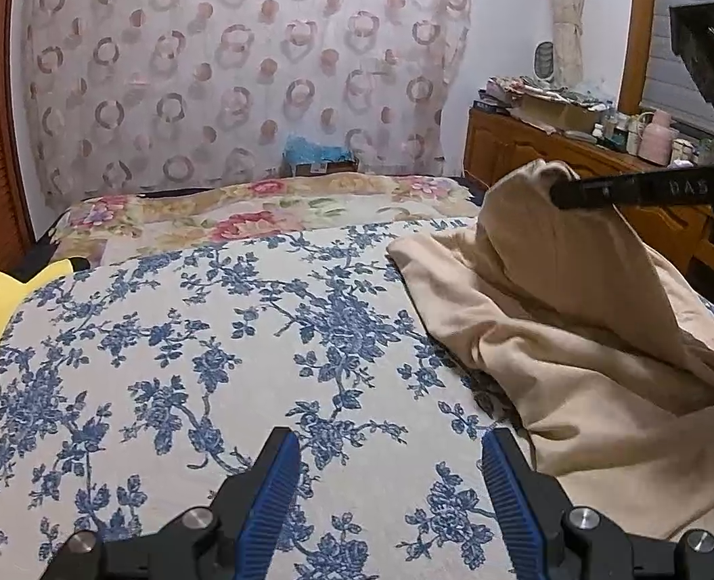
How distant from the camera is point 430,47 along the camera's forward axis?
1.886 metres

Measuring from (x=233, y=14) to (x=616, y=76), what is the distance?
6.069ft

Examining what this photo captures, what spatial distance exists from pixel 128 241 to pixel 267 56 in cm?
122.6

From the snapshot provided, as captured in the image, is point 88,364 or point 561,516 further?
point 88,364

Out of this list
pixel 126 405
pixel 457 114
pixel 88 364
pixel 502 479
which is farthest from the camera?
pixel 457 114

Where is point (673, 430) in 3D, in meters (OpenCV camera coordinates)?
(0.169, 0.072, 0.167)

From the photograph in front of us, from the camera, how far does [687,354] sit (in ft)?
0.597

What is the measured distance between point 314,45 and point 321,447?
2.048 meters

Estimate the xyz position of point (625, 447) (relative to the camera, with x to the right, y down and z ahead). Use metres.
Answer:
(0.136, 0.078, 0.170)

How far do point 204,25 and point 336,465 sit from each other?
2.052 m

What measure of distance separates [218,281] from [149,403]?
0.134 meters

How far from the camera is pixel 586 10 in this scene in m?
1.599

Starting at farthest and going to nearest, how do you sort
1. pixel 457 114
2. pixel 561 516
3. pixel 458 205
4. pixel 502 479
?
1. pixel 457 114
2. pixel 458 205
3. pixel 502 479
4. pixel 561 516

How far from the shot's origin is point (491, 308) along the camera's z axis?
10.31 inches

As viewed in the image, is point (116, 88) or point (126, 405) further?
point (116, 88)

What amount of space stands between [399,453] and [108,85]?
2108 millimetres

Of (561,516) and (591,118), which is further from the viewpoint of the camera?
(591,118)

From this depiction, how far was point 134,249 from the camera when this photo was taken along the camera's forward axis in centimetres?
100.0

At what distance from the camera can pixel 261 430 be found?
0.664 feet

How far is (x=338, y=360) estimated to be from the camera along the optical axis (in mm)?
251

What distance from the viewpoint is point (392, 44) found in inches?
72.93

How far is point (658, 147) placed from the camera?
1.310 metres

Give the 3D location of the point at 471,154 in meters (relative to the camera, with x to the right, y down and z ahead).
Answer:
(0.640, -0.790, 2.251)
